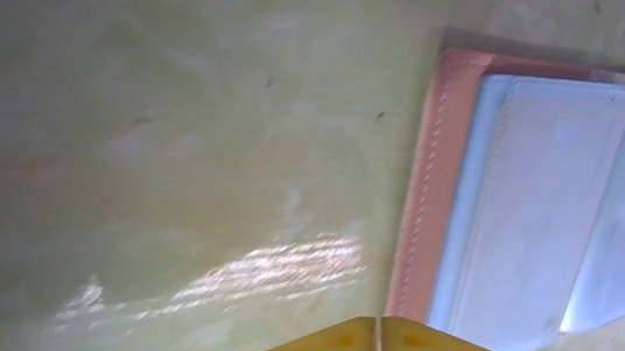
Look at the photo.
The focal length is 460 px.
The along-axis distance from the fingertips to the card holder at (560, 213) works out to 1.9 in.
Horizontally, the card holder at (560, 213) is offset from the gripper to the right.
